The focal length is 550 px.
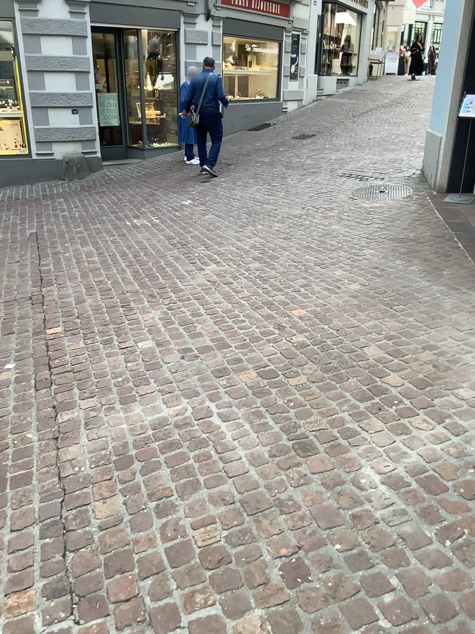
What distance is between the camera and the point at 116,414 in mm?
2691

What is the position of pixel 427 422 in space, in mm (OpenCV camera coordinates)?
(839, 464, 2437)

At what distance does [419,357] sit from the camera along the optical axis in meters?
3.01

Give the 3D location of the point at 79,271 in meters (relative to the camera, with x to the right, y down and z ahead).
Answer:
(-1.39, -0.40, 4.87)

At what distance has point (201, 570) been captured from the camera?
178 cm

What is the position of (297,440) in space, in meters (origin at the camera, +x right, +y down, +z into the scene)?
(0.26, 0.53, 2.38)

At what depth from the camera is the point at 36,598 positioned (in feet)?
5.76

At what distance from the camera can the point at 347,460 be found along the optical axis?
2229mm

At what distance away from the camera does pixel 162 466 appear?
229 centimetres

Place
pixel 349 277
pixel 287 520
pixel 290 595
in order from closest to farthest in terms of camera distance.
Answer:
pixel 290 595 → pixel 287 520 → pixel 349 277

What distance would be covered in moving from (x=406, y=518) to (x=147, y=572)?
2.95 feet

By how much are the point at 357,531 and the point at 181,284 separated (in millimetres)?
2792

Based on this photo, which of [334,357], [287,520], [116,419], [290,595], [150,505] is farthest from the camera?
[334,357]

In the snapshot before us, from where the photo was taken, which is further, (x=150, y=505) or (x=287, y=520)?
(x=150, y=505)

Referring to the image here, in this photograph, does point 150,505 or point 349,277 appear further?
point 349,277

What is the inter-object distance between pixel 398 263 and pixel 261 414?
2361 millimetres

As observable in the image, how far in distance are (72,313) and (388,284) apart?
232 cm

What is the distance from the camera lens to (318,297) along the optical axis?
12.8 ft

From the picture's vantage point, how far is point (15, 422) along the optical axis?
2710 millimetres

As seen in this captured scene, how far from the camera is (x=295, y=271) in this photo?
4.41 meters

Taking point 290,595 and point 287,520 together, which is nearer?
point 290,595

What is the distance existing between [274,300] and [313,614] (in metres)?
2.49

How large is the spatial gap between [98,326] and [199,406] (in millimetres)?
1342
